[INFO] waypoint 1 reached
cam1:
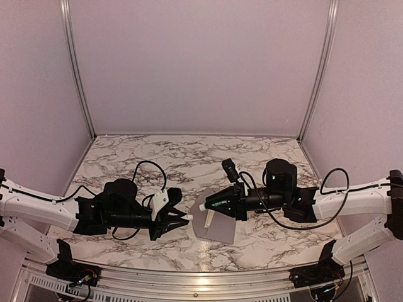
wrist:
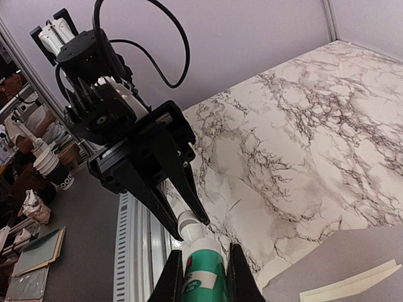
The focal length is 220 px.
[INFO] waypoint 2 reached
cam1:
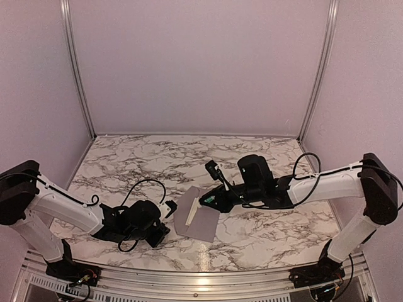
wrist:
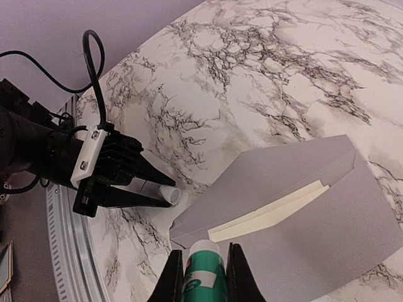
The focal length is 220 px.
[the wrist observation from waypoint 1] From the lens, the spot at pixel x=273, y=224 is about 28.4 cm away.
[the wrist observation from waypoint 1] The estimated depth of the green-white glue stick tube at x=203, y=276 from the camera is 6.9 cm.
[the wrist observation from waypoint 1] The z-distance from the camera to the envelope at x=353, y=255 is 19.5 cm.
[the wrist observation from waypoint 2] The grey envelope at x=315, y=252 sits 16.2 cm from the camera.
